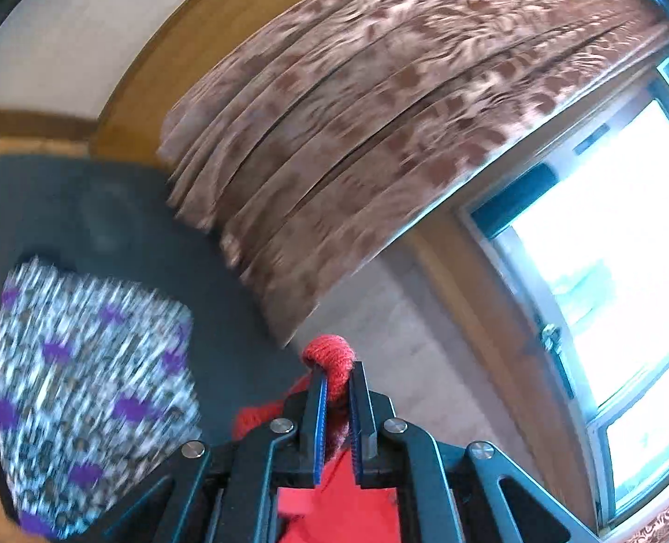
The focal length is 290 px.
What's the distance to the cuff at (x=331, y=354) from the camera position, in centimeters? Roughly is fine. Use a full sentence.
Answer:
The distance from the camera to the cuff at (x=331, y=354) is 11cm.
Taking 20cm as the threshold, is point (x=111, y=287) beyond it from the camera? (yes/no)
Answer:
Yes.
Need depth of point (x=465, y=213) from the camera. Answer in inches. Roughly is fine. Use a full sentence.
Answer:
Point (x=465, y=213) sits 18in from the camera.
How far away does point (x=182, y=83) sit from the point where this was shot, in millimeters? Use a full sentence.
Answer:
The depth of point (x=182, y=83) is 432mm.
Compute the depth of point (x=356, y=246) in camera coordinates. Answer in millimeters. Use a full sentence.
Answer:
Point (x=356, y=246) sits 400mm from the camera.
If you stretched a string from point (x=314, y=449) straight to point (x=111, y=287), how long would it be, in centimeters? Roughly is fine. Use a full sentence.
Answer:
The estimated distance from point (x=111, y=287) to point (x=314, y=449) is 34cm.
